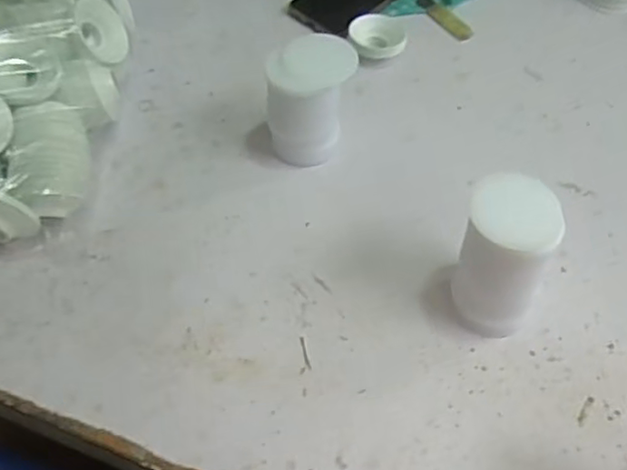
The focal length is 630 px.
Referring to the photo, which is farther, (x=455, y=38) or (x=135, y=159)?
(x=455, y=38)

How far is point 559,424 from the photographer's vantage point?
41.6 cm

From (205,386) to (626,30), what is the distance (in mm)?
581

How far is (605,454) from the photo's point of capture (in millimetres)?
402

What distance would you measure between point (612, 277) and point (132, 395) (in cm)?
37.1

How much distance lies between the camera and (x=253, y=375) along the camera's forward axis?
1.437ft

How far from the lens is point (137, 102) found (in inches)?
23.42

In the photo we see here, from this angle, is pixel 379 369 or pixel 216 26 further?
pixel 216 26

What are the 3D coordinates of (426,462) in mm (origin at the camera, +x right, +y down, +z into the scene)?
(73, 147, 403)

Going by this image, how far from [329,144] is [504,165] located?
15.7 centimetres

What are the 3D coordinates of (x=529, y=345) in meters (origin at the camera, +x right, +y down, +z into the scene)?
(0.157, 0.080, 0.449)

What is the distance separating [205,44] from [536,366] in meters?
0.45

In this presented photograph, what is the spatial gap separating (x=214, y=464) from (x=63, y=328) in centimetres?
15.1

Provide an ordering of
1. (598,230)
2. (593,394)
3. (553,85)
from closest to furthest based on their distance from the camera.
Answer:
1. (593,394)
2. (598,230)
3. (553,85)

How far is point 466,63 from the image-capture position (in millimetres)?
638

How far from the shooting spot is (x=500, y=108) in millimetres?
597

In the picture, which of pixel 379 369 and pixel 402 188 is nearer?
pixel 379 369

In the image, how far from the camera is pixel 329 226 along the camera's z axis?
51.5 centimetres

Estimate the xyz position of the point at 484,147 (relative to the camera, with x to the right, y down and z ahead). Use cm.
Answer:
(15.6, -8.0, 56.6)

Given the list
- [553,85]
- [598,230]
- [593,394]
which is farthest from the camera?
[553,85]

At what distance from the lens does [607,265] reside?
493 millimetres

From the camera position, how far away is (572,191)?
541 millimetres

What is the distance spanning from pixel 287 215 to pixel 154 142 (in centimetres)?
14.5
